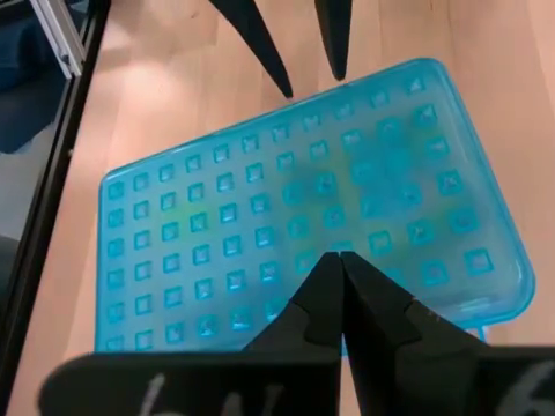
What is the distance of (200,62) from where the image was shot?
0.332 meters

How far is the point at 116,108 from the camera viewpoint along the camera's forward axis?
1.165 feet

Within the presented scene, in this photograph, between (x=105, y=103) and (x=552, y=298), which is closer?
(x=552, y=298)

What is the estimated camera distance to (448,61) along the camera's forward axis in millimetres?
237

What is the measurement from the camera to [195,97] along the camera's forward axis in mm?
318

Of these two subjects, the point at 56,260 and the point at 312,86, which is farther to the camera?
the point at 56,260

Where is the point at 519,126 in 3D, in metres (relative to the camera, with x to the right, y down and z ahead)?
(0.138, -0.047, 0.204)

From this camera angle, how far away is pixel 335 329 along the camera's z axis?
0.208ft

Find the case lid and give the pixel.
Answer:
(311, 209)

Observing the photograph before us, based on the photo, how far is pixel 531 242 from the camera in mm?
182

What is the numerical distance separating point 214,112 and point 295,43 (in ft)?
0.275

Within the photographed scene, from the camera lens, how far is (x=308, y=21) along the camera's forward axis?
299 mm

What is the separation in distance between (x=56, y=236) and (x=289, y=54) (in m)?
0.243

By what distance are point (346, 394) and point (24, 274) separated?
0.903 ft

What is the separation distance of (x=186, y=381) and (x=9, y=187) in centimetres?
192.7

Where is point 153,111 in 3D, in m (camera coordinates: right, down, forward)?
(-0.106, -0.083, 0.333)

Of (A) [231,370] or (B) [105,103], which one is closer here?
(A) [231,370]

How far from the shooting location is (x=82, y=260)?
0.305m
